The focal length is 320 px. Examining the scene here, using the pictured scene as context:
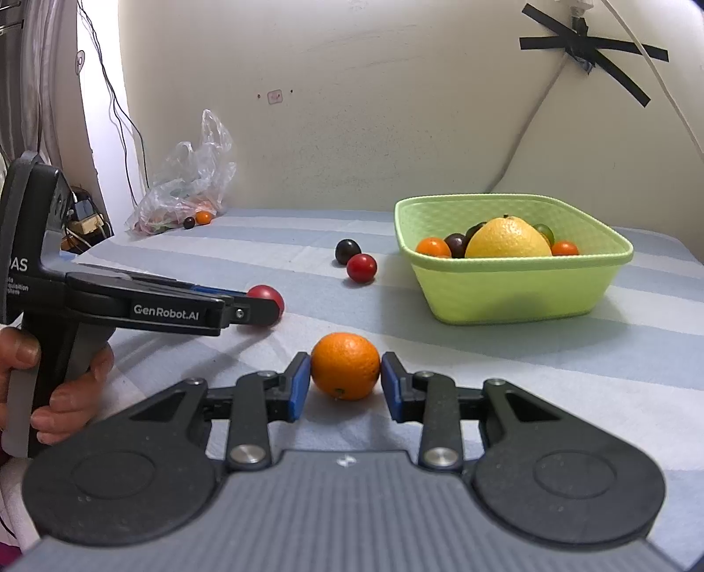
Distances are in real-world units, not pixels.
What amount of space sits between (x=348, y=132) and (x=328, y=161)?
66 mm

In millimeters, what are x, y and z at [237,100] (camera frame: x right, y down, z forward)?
(-219, -389, 559)

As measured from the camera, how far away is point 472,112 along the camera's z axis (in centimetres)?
38.9

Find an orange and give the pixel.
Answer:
(345, 372)

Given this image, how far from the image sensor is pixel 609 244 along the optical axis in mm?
189

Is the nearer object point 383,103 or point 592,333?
point 592,333

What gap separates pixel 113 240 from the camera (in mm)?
718

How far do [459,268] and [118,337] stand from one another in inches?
11.90

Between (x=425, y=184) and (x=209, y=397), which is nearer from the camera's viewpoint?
(x=209, y=397)

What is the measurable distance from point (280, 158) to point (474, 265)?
1.688ft

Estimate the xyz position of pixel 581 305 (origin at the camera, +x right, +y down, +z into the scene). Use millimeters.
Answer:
(164, 8, 187)

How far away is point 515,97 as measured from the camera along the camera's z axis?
346mm

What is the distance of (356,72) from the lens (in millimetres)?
434

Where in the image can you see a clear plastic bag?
[189, 185]

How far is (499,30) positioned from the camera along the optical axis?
0.30m

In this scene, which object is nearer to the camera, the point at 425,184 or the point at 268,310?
the point at 268,310

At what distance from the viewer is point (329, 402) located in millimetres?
170

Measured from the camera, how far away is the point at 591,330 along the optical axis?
17.8cm

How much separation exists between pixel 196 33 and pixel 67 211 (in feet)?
2.11
